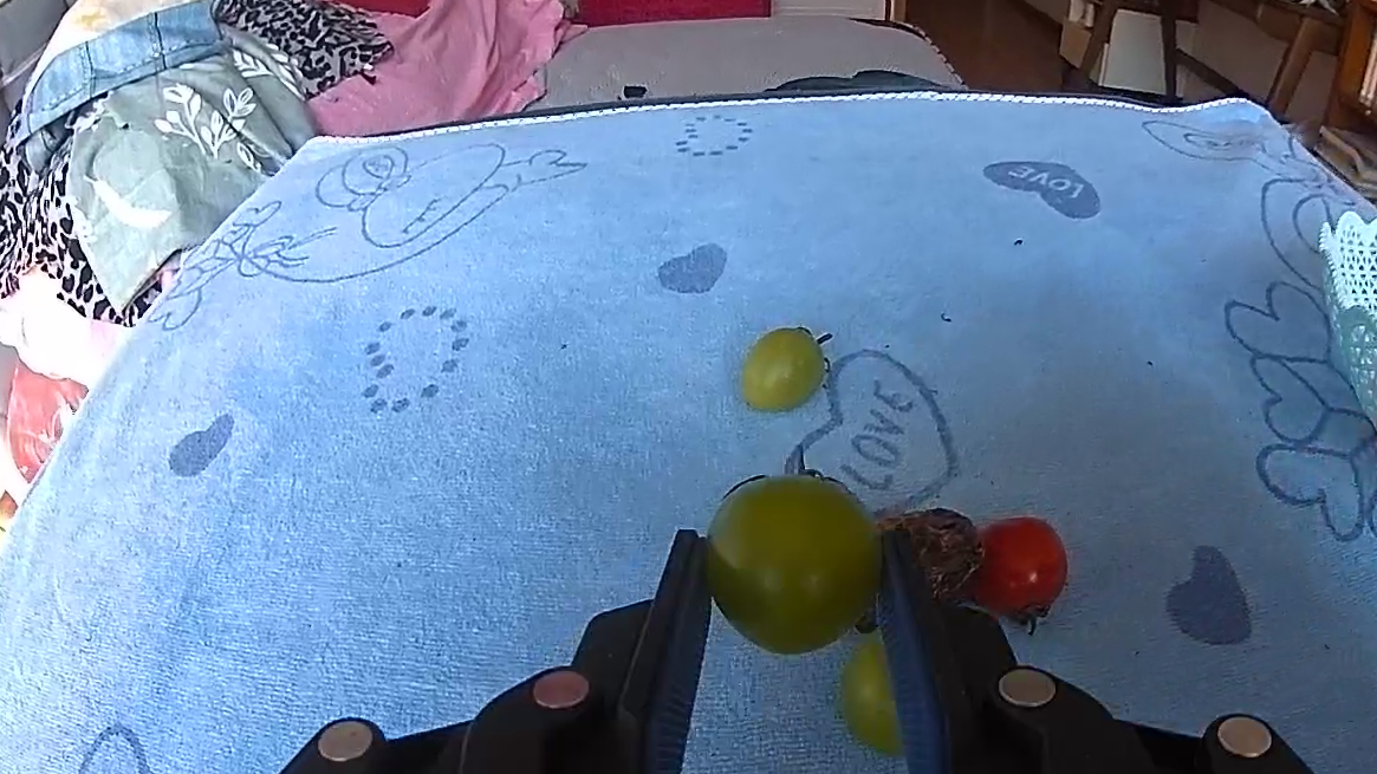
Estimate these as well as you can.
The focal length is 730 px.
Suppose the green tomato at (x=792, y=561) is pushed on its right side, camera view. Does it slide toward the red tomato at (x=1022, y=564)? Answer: no
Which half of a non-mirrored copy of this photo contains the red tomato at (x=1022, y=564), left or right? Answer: right
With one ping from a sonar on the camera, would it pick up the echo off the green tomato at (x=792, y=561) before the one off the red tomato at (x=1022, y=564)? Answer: yes
